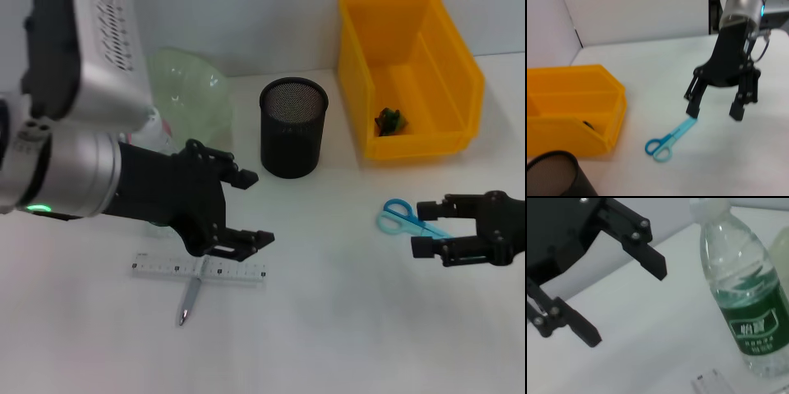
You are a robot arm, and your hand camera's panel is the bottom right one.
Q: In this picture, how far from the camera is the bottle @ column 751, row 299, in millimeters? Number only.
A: 418
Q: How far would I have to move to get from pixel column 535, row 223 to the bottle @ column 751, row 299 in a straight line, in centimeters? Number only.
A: 18.2
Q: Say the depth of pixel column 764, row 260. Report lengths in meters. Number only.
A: 0.418
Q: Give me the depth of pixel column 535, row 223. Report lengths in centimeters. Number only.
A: 36.2
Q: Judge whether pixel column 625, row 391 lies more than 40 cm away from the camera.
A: yep
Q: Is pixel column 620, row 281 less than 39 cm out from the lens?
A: nope
